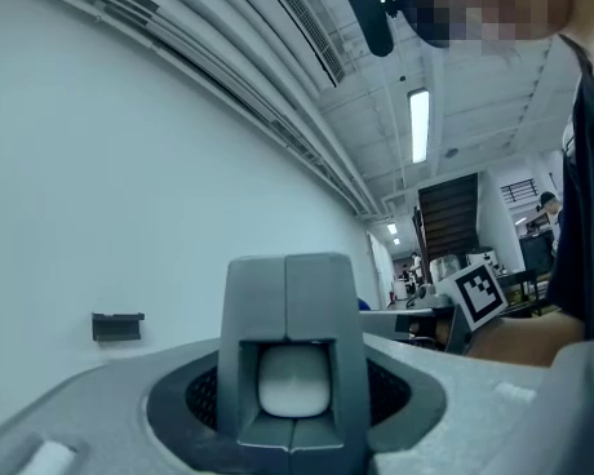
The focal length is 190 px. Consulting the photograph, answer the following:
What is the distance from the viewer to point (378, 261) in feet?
14.333

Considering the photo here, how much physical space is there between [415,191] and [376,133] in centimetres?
164.6

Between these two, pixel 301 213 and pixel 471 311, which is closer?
pixel 471 311

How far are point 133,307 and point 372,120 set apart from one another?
8.547 ft

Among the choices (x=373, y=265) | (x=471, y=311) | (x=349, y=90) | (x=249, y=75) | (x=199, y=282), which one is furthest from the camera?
(x=373, y=265)

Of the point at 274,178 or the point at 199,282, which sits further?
the point at 274,178

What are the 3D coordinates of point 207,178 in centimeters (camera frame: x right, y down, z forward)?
(-51.5, -33.7, 103.9)

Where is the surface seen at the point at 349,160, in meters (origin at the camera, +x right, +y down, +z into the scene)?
(0.617, -0.910, 2.174)

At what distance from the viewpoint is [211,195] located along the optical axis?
104.1 centimetres

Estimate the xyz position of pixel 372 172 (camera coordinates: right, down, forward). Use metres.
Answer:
(1.235, -1.070, 2.987)

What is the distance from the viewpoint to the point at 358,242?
138.19 inches

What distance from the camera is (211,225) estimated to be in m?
0.999

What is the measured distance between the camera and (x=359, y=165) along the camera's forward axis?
2.831 m

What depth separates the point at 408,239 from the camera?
449.8cm

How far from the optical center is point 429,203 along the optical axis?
3.482 metres

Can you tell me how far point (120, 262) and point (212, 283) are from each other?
0.432m

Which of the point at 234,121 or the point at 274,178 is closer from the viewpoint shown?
the point at 234,121

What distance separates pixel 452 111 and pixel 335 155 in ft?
5.217

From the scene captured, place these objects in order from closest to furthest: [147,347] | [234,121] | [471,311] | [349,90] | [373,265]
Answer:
[471,311], [147,347], [234,121], [349,90], [373,265]

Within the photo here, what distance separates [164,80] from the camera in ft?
2.788

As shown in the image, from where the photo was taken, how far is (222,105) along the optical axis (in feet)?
4.170

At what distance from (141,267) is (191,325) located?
33.1 cm

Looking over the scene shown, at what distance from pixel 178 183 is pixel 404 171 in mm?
3200
